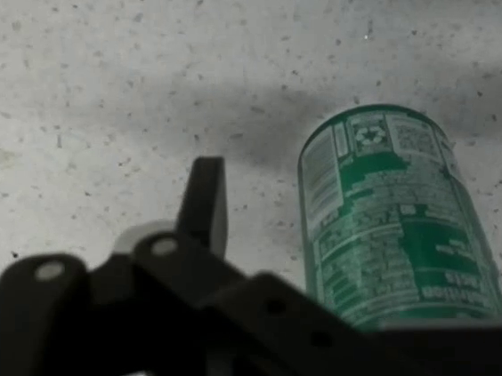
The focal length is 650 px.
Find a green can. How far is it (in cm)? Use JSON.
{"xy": [406, 228], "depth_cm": 17.3}
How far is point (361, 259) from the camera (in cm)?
16.8
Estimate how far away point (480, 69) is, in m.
0.212
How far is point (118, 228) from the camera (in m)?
0.252
